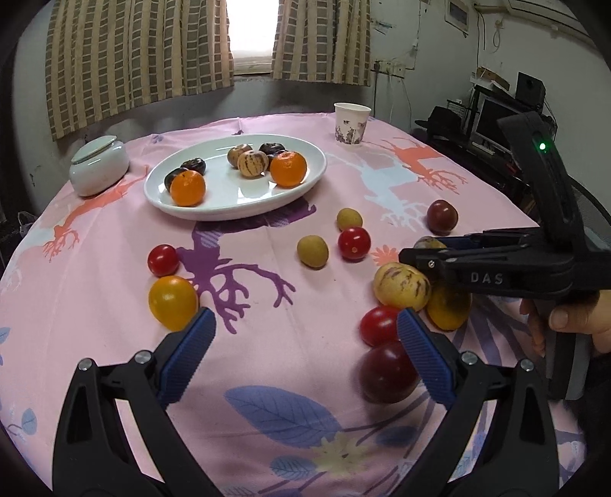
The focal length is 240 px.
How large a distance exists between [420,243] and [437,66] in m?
1.556

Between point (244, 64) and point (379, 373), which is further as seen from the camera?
point (244, 64)

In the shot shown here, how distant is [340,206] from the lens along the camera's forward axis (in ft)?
0.910

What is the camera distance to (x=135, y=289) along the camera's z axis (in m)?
0.170

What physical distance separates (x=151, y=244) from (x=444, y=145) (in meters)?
1.365

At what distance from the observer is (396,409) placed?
4.47 inches

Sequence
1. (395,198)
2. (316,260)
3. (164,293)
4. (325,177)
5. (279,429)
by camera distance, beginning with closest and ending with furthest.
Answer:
(279,429) → (164,293) → (316,260) → (395,198) → (325,177)

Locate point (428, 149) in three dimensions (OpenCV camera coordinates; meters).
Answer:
(0.270, -0.203, 0.436)

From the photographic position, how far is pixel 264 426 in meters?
0.106

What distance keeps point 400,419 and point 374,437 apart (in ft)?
0.068

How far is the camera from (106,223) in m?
0.234

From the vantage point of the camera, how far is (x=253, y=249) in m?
0.215

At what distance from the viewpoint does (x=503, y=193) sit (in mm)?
775

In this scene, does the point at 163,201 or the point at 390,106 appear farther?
the point at 390,106

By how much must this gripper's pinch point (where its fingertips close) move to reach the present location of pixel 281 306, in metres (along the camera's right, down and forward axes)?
(-0.018, 0.014, 0.042)

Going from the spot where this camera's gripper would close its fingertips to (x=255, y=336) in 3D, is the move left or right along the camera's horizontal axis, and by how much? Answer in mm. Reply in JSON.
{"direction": "left", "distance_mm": 35}

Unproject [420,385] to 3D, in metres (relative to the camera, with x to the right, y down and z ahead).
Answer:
(0.079, 0.098, 0.124)

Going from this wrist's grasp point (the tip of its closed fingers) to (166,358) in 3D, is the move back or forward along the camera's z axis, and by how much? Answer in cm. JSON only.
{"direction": "back", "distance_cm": 6.3}

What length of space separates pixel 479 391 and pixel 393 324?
0.304ft

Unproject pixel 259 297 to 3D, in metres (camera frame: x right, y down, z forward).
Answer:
(-0.036, 0.043, 0.177)

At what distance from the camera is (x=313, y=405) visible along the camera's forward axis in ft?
0.389

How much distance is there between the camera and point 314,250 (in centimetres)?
19.5

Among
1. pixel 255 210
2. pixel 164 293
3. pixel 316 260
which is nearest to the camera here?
pixel 164 293

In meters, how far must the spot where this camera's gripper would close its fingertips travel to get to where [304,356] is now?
0.044

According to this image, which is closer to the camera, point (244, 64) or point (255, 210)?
point (255, 210)

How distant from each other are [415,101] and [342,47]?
0.673m

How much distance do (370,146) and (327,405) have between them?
1.487 ft
